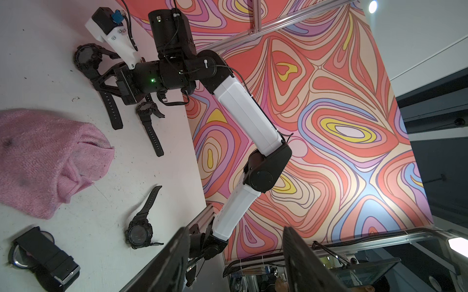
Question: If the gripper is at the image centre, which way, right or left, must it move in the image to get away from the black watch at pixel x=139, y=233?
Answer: right

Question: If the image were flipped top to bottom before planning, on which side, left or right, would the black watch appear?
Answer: left

